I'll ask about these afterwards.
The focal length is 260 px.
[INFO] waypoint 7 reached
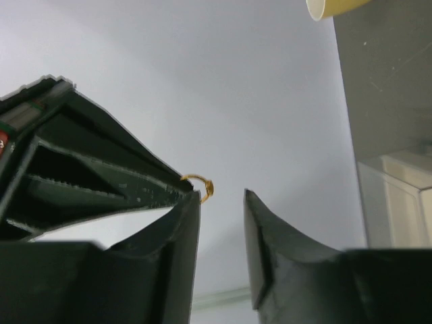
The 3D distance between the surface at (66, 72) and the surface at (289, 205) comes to 67.5 centimetres.
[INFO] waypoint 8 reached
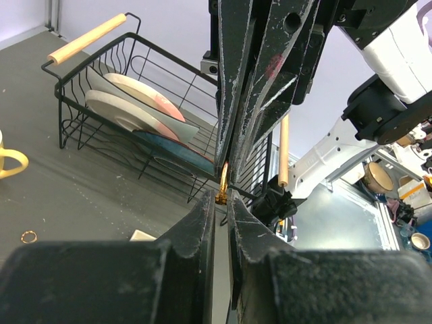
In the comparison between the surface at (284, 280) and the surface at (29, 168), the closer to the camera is the surface at (284, 280).
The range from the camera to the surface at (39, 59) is 65.5 centimetres.
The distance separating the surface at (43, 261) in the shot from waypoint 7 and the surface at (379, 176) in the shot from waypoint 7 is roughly 43.8 centimetres.
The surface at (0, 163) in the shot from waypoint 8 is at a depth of 41.4 centimetres.
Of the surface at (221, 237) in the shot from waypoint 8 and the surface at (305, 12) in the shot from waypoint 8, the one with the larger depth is the surface at (305, 12) in the shot from waypoint 8.
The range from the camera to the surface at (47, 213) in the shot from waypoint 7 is 14.3 centimetres.
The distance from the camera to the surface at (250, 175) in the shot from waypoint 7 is 70.9 centimetres.
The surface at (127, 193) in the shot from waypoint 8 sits 55.4 centimetres from the camera.
